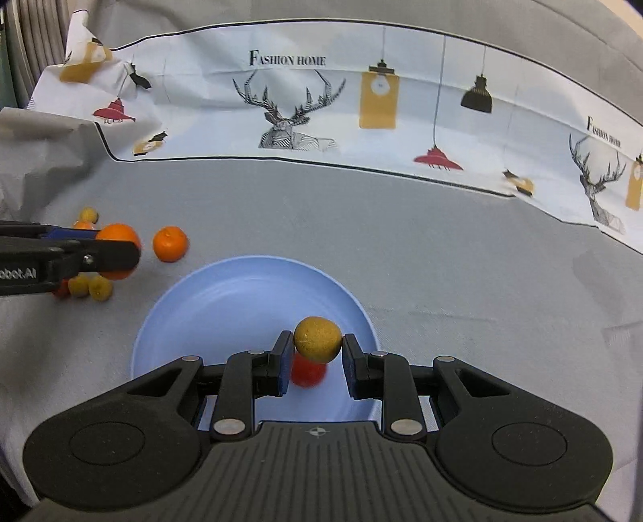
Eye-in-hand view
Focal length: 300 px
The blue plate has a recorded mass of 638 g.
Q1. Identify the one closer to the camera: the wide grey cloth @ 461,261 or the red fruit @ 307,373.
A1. red fruit

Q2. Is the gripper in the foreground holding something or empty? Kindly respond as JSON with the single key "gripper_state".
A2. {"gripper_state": "holding something"}

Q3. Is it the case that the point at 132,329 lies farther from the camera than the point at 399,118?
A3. no

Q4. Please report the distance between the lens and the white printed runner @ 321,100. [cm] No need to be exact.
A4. 46

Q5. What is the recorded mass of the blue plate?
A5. 638 g

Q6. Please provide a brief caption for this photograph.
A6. Gripper holding a small fruit above a plate

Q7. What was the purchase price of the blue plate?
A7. The price of the plate cannot be determined from the photograph.

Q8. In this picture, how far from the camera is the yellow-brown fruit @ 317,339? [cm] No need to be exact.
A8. 14

